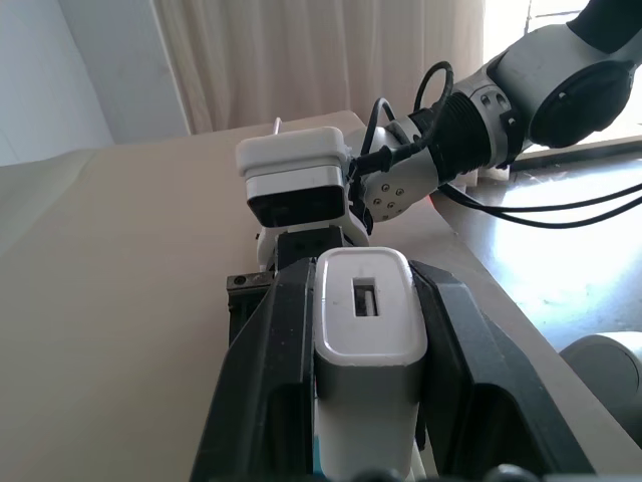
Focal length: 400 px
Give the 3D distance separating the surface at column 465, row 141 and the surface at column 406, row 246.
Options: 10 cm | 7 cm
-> 10 cm
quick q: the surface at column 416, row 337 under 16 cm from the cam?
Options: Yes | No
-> Yes
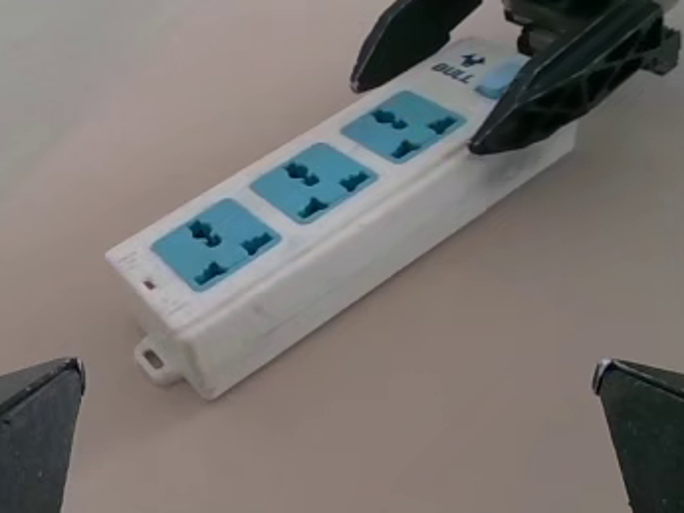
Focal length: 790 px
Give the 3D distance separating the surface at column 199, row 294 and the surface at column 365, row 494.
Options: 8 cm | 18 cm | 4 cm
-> 8 cm
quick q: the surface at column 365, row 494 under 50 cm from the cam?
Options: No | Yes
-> Yes
